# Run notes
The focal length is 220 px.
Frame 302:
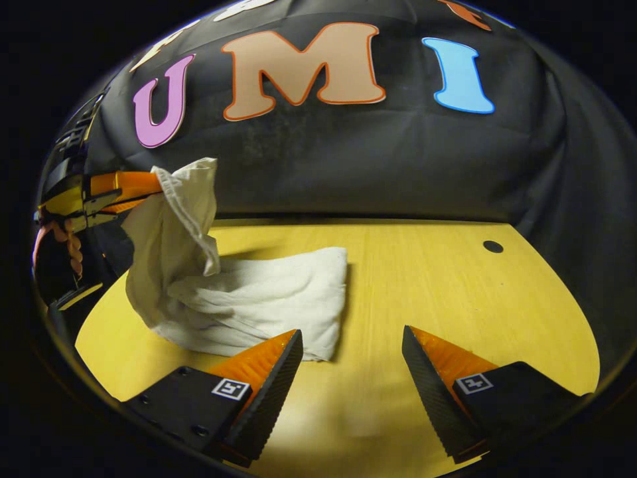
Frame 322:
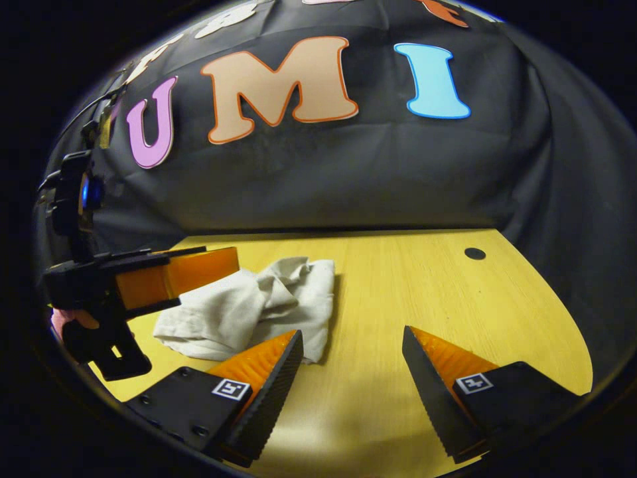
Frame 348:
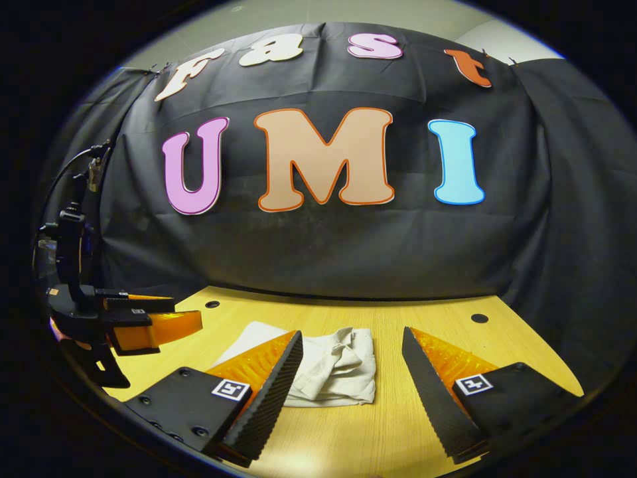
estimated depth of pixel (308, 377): 273 mm
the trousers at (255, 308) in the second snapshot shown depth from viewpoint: 261 mm
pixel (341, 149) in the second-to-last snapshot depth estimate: 432 mm
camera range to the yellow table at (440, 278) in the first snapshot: 323 mm
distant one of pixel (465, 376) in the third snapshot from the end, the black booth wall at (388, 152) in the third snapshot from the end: The black booth wall at (388, 152) in the third snapshot from the end
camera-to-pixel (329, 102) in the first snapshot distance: 358 mm
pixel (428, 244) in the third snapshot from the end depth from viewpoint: 421 mm
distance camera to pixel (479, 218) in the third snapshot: 468 mm
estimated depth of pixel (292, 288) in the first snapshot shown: 311 mm
